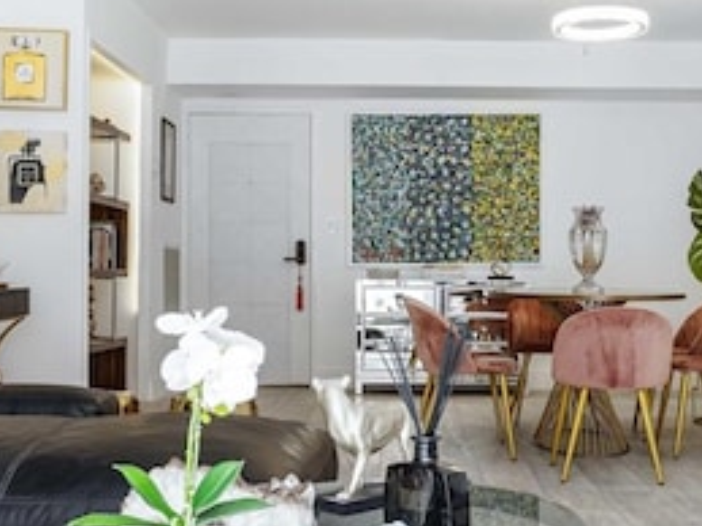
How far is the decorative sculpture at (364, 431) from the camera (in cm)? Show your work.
Opposite edges: (344, 376), (344, 501)
Physical size ≈ 21.6 cm
Size in the image = 501 - 376 = 125 px
Focal length ≈ 1060 px
Depth = focal length · physical size / size in the image = 1060 · 21.6 / 125 = 183.2 cm
